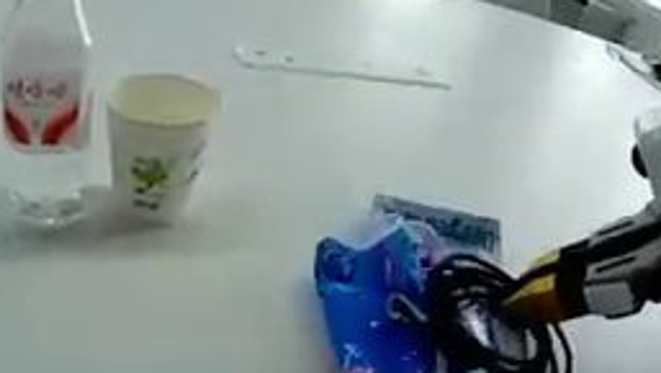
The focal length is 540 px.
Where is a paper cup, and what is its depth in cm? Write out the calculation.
Pixel: (155, 176)
Edges: (128, 210), (173, 75)
Size in the image = √((173 − 128)² + (210 − 75)²) = 142 px
Physical size ≈ 9.2 cm
Depth = focal length × physical size ÷ size in the image = 540 × 9.2 ÷ 142 = 35.0 cm
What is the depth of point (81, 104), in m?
0.278
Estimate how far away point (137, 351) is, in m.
0.268
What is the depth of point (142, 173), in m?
0.317
